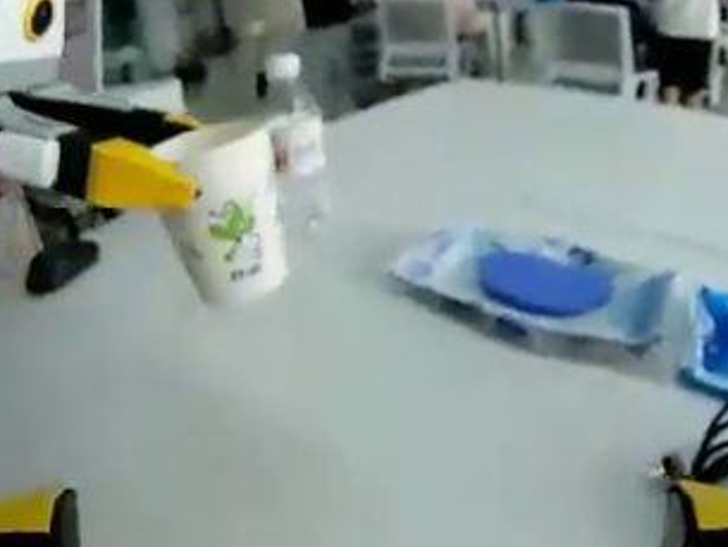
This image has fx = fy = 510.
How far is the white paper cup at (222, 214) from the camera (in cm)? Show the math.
Real size ≈ 5.3 cm
Edges: (166, 222), (277, 207)
Apparent size = √((277 - 166)² + (222 - 207)²) = 112 px
Distance = focal length × real size / apparent size = 510 × 5.3 / 112 = 24.1 cm
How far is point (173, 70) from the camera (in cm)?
442.4
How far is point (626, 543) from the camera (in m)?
0.191
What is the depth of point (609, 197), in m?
0.504
